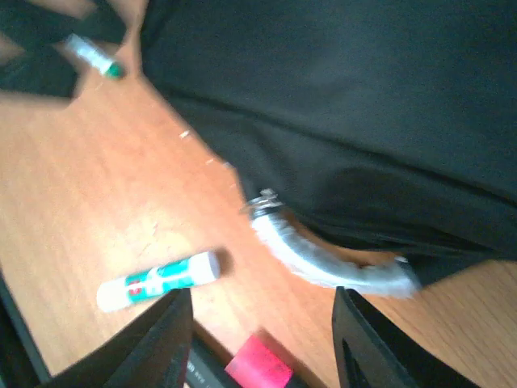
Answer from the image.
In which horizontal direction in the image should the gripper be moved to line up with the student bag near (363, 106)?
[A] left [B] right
[B] right
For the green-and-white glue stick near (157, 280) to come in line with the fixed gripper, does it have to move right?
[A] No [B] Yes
[B] Yes
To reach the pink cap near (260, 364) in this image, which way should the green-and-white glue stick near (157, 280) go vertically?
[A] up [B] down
[B] down
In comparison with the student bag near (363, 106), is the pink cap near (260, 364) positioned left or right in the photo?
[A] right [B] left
[B] left
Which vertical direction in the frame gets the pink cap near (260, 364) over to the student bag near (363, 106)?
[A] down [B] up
[B] up
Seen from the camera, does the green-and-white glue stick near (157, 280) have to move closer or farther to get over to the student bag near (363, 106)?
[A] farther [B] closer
[B] closer
